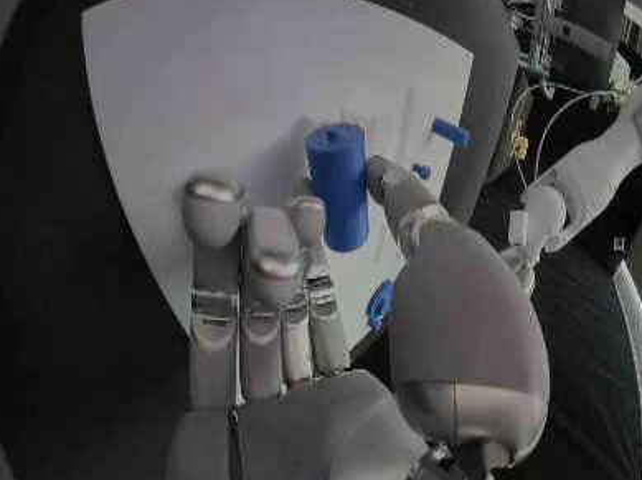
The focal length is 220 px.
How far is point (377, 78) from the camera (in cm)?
15.3
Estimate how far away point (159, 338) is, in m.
0.12
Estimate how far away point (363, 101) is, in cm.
15.5
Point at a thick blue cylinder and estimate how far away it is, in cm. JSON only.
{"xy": [335, 154], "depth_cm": 11.2}
